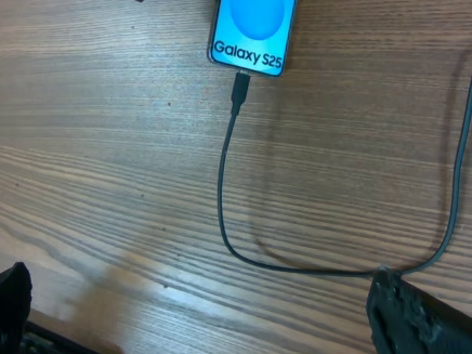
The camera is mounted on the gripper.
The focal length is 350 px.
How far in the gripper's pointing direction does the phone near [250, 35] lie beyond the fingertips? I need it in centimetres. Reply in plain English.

The approach depth from the fingertips to the phone near [250, 35] is about 22.7 cm.

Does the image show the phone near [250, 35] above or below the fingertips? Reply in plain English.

In the image, the phone near [250, 35] is above the fingertips.

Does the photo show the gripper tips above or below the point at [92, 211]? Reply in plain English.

The gripper tips appear below the point at [92, 211] in the photo.

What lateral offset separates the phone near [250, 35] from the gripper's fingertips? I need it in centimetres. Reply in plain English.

The left/right gap between the gripper fingers and the phone near [250, 35] measures 3.9 cm right.

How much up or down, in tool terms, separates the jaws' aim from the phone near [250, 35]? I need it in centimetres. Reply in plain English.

The TCP, moving up or down in the tool frame to center on the phone near [250, 35], needs to go 4.4 cm up.

